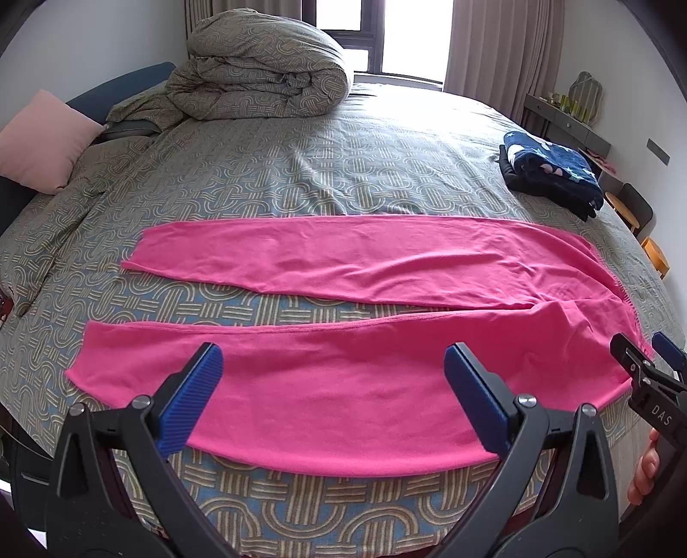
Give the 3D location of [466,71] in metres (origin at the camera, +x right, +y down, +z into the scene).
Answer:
(1.200, -1.784, 1.624)

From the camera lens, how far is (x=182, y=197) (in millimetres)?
445

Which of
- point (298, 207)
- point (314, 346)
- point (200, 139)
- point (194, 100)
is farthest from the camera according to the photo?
point (194, 100)

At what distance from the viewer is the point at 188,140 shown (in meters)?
0.65

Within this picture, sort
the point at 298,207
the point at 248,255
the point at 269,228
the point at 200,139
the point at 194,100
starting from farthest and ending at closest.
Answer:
the point at 194,100, the point at 200,139, the point at 298,207, the point at 269,228, the point at 248,255

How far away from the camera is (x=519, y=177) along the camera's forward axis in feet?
1.48

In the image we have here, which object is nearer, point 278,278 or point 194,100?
point 278,278

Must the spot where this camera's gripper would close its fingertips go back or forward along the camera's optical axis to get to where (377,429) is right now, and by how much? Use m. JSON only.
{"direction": "forward", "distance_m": 0.062}

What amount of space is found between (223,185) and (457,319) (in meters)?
0.46

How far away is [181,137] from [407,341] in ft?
2.77

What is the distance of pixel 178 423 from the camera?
0.07 metres

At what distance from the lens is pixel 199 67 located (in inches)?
25.21

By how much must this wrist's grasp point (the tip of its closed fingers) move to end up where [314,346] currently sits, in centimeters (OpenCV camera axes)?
(-1.7, 3.7, 11.5)

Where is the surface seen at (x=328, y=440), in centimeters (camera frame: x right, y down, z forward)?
(-0.3, 14.0, 18.6)

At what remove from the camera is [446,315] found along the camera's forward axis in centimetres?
24.1

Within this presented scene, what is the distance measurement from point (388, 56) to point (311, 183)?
2.31m

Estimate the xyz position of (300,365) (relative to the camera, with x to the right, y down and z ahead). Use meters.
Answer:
(-0.030, 0.089, 0.235)

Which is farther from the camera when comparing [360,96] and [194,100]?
[360,96]

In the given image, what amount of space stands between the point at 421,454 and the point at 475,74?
8.917ft

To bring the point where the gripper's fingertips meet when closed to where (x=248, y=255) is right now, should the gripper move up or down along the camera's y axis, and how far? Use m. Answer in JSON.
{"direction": "up", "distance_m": 0.056}

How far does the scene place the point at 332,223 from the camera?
384mm

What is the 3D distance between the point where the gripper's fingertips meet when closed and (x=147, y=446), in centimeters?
9.9

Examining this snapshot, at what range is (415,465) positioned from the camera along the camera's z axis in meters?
0.16

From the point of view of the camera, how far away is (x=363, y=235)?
14.35 inches

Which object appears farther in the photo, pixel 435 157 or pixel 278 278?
pixel 435 157

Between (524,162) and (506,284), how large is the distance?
0.34 meters

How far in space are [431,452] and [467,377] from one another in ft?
0.46
